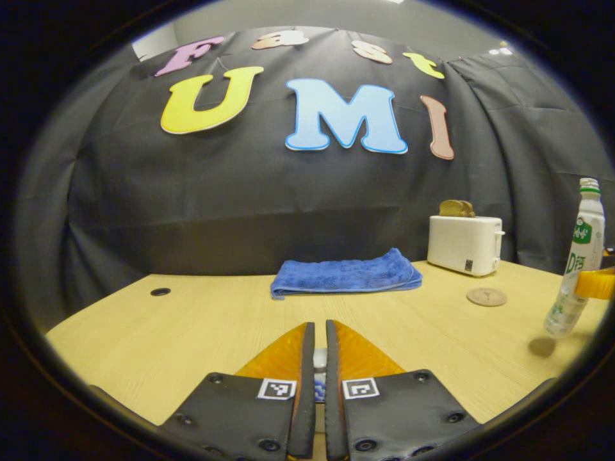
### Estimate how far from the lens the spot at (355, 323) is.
The spot at (355, 323) sits about 29.8 cm away.

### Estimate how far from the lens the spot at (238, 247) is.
The spot at (238, 247) sits about 54.6 cm away.

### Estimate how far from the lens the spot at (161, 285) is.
The spot at (161, 285) sits about 46.0 cm away.

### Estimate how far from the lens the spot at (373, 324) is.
The spot at (373, 324) sits about 28.9 cm away.

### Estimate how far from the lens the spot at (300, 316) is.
The spot at (300, 316) sits about 33.6 cm away.

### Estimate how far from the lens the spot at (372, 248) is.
The spot at (372, 248) sits about 58.9 cm away.

